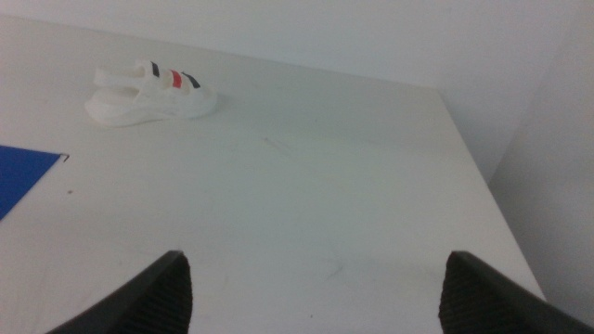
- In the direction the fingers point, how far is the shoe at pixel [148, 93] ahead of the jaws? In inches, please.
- 12.1 inches
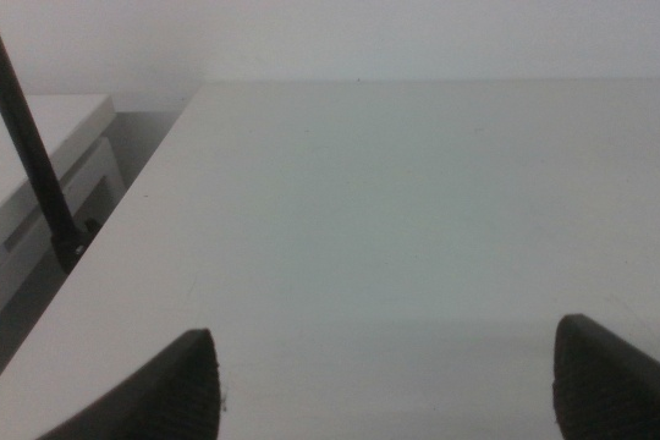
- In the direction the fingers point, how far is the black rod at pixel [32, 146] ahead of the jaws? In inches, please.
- 11.7 inches
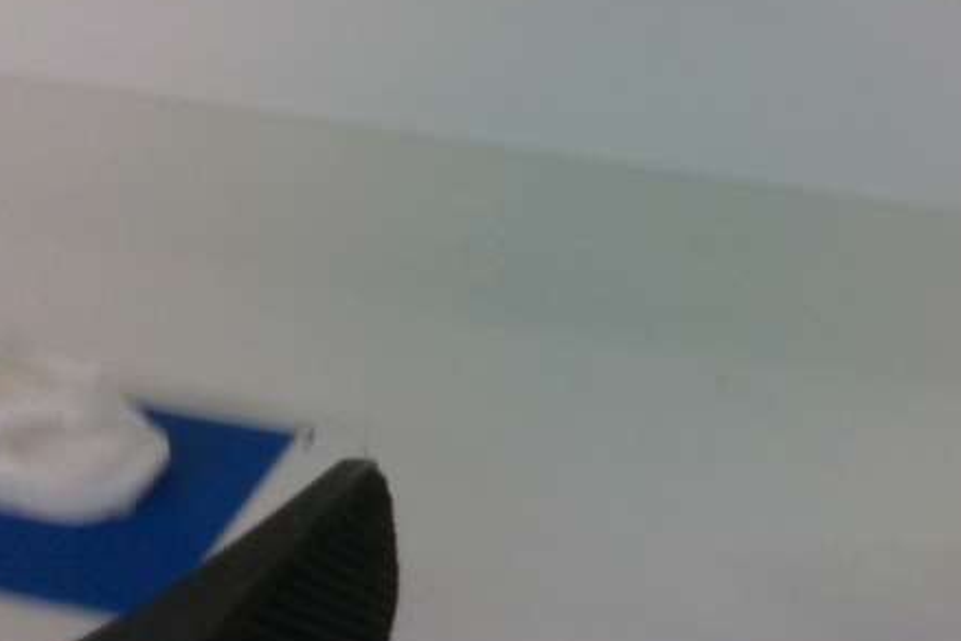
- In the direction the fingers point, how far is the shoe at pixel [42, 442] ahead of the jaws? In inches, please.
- 8.4 inches
